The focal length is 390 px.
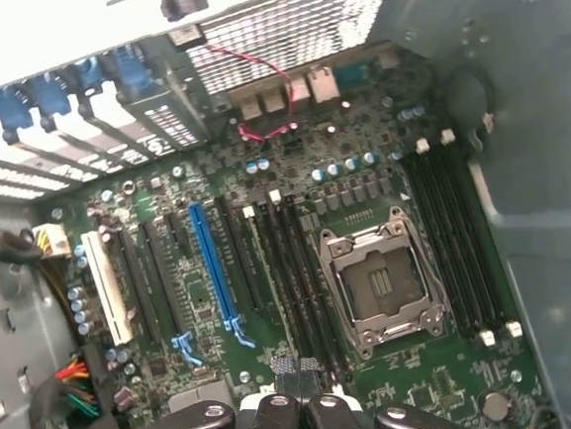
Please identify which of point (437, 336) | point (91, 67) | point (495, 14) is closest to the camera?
point (91, 67)

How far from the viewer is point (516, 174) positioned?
258 millimetres

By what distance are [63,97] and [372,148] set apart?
0.21 meters

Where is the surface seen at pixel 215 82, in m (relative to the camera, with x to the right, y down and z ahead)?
(-0.046, -0.086, 0.256)

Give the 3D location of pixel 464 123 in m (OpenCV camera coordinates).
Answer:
(0.133, -0.067, 0.293)

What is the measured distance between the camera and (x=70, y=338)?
11.54 inches

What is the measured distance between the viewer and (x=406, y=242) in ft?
0.97

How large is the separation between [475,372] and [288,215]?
0.19m

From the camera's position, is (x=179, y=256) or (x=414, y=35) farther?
(x=179, y=256)

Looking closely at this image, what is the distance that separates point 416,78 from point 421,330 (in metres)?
0.20

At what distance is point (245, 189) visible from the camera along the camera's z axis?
30.5 centimetres

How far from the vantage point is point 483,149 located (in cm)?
28.3

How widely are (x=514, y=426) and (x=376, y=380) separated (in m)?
0.11

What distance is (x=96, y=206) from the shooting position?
304 millimetres

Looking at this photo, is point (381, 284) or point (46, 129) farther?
point (381, 284)

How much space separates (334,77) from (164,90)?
147 millimetres

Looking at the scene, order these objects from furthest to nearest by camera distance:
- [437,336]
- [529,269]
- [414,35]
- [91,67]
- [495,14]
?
[437,336]
[529,269]
[414,35]
[495,14]
[91,67]

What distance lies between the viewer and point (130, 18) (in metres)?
0.16

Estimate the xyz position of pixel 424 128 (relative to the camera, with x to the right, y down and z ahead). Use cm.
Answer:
(10.8, -6.7, 30.8)

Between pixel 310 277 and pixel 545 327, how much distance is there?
169mm

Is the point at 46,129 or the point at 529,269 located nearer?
the point at 46,129

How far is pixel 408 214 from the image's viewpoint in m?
0.30

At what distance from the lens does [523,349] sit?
298mm
